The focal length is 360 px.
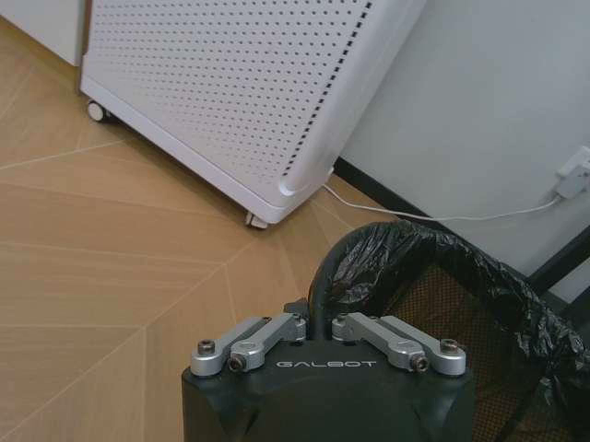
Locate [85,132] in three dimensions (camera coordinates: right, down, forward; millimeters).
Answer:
(-471, -211, 803)

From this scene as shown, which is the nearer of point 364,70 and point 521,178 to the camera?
point 364,70

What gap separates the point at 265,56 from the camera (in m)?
0.604

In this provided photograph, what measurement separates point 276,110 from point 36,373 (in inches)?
20.02

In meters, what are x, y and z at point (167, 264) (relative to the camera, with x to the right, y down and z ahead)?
(-0.223, 0.066, 0.627)

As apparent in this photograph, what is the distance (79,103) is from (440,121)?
936 millimetres

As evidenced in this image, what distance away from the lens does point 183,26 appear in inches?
25.48

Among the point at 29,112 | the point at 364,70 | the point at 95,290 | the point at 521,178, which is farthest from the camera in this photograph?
the point at 521,178

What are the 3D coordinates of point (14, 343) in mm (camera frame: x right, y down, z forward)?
(-342, 141, 437)

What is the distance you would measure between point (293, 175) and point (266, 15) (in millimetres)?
269

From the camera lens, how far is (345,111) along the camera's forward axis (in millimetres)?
671

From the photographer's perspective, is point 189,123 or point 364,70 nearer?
point 364,70

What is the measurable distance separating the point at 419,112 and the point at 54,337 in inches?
38.56

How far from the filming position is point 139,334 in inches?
20.16

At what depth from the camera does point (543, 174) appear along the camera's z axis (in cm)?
94.5

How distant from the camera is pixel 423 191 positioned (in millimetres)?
1100

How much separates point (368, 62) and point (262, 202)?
1.039 feet

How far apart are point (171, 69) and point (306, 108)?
290mm

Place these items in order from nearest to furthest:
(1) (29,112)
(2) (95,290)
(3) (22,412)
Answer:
(3) (22,412)
(2) (95,290)
(1) (29,112)

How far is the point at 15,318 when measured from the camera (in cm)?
45.8

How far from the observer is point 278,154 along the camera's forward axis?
0.666m

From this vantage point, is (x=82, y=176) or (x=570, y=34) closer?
(x=82, y=176)

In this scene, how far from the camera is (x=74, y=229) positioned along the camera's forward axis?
0.598 metres
